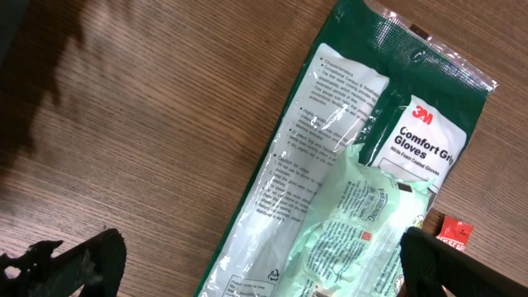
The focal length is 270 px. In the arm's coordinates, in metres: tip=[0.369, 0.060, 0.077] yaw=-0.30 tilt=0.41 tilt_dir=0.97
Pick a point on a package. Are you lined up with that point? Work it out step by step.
Package: at (373, 65)
Where the gripper would land: (247, 190)
Error right in the picture ≈ 0.084 m
Error up in the picture ≈ 0.085 m
Picture right, in the arm's axes = (cos(yaw), sin(yaw)) = (cos(-0.30), sin(-0.30)) = (0.955, -0.296)
Picture up, in the arm's axes = (-sin(yaw), cos(yaw)) = (0.296, 0.955)
Move = error right × picture right + error up × picture up = 0.084 × (0.955, -0.296) + 0.085 × (0.296, 0.955) = (0.105, 0.056) m
Target = tip + move = (0.369, 0.060) + (0.105, 0.056) = (0.474, 0.116) m
Length of the move = √(0.105² + 0.056²) = 0.119 m
Lined up (within 0.02 m)? 0.119 ≥ 0.02, so no
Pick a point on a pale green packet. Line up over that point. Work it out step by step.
Pale green packet: at (365, 207)
Where the gripper would land: (247, 190)
Error right in the picture ≈ 0.064 m
Error up in the picture ≈ -0.003 m
Picture right, in the arm's axes = (cos(yaw), sin(yaw)) = (cos(-0.30), sin(-0.30)) = (0.955, -0.296)
Picture up, in the arm's axes = (-sin(yaw), cos(yaw)) = (0.296, 0.955)
Move = error right × picture right + error up × picture up = 0.064 × (0.955, -0.296) + (-0.003) × (0.296, 0.955) = (0.060, -0.022) m
Target = tip + move = (0.369, 0.060) + (0.060, -0.022) = (0.429, 0.038) m
Length of the move = √(0.060² + (-0.022)²) = 0.064 m
Lined up before the move (within 0.02 m)? 0.064 ≥ 0.02, so no
